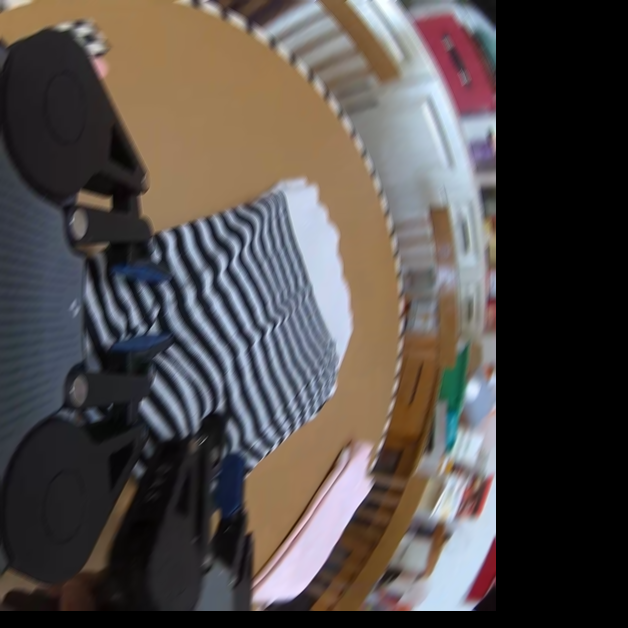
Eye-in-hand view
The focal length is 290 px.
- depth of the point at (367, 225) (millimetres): 396
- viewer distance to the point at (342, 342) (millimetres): 291
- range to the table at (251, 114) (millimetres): 227
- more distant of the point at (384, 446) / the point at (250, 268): point at (384, 446)
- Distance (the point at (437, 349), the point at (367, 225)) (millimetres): 520
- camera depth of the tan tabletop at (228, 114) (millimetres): 208
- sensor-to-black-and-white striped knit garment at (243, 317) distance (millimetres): 195
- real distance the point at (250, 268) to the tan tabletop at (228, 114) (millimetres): 137
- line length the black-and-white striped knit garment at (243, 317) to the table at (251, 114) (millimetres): 189
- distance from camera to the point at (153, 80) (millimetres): 160
